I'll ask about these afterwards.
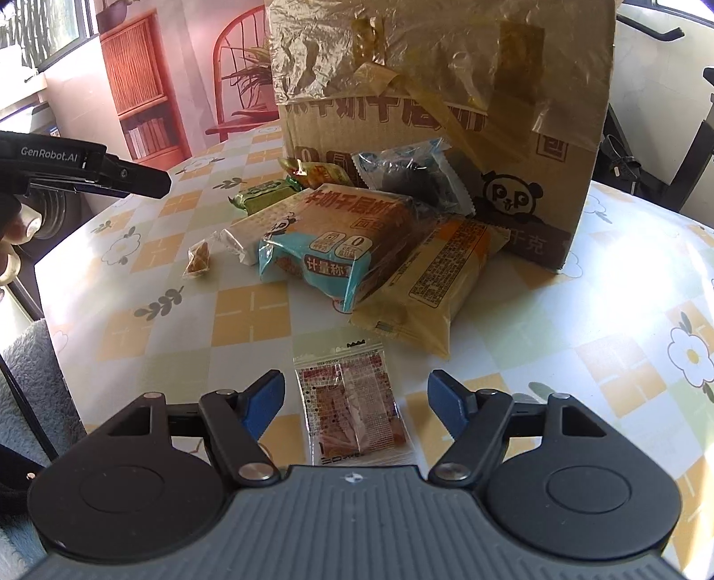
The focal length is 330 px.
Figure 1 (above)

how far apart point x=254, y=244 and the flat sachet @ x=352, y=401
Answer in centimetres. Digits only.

14.8

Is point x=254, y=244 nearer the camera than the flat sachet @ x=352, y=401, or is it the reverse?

flat sachet @ x=352, y=401

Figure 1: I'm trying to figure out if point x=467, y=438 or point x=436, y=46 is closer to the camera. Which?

point x=467, y=438

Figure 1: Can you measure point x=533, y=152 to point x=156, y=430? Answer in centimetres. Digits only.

23.7

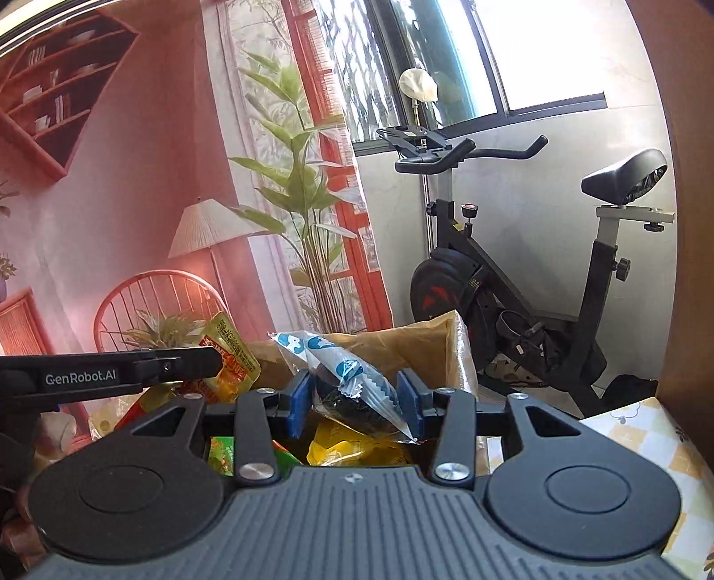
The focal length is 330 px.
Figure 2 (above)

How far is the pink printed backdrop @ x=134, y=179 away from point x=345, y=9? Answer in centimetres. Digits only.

150.0

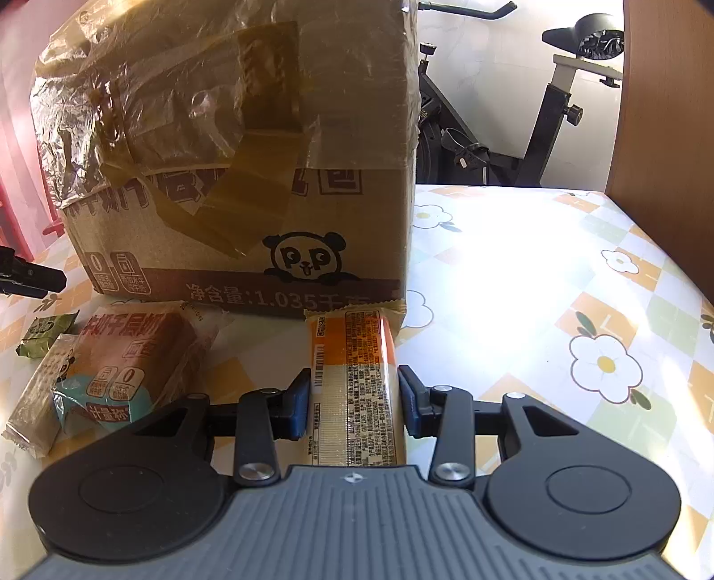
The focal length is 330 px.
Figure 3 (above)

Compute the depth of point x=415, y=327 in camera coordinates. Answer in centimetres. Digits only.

20.2

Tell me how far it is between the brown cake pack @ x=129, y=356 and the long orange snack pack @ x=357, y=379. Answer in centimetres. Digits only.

11.1

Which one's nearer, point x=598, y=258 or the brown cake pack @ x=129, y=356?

brown cake pack @ x=129, y=356

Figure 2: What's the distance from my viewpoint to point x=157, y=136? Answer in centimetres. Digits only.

69.2

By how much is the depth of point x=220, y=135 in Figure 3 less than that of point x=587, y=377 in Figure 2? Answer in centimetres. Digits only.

64.3

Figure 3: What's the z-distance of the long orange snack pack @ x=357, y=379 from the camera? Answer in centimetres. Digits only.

11.5

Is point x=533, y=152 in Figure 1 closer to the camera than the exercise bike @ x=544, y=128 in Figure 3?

yes

